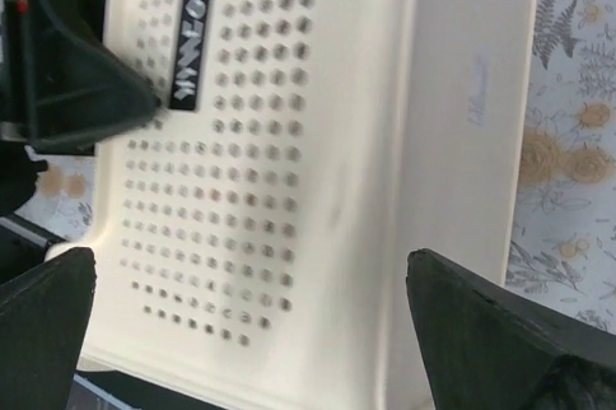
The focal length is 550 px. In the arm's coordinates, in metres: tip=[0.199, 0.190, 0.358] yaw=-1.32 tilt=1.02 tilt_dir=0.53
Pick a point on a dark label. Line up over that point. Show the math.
Dark label: at (192, 23)
Where the gripper would land: (302, 255)
Gap right in the image ≈ -0.054 m
Gap up in the image ≈ 0.097 m
Image right, in the arm's axes = (cos(yaw), sin(yaw)) = (cos(-1.32), sin(-1.32)) = (0.248, -0.969)
Image up, in the arm's axes = (-sin(yaw), cos(yaw)) = (0.969, 0.248)
Move = gap right × image right + gap up × image up = -0.054 × (0.248, -0.969) + 0.097 × (0.969, 0.248) = (0.081, 0.076) m
Target = tip + move = (0.199, 0.190) + (0.081, 0.076) = (0.280, 0.266) m
Length of the move = √(0.081² + 0.076²) = 0.111 m
Lined up before moving (within 0.02 m)? 0.111 ≥ 0.02, so no
